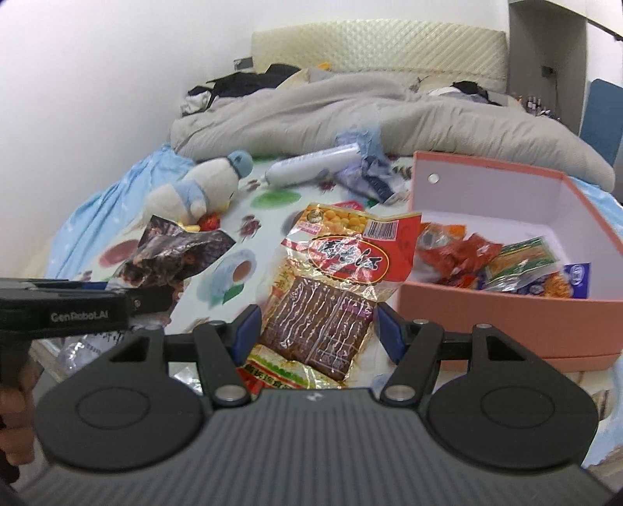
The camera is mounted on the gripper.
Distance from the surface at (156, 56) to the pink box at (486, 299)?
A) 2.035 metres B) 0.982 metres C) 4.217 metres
A) 2.035 metres

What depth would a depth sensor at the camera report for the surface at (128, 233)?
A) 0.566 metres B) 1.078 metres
A) 0.566 metres

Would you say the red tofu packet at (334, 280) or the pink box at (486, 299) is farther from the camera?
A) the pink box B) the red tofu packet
A) the pink box

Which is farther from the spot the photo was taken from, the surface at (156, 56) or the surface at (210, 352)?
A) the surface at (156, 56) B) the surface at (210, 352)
A) the surface at (156, 56)

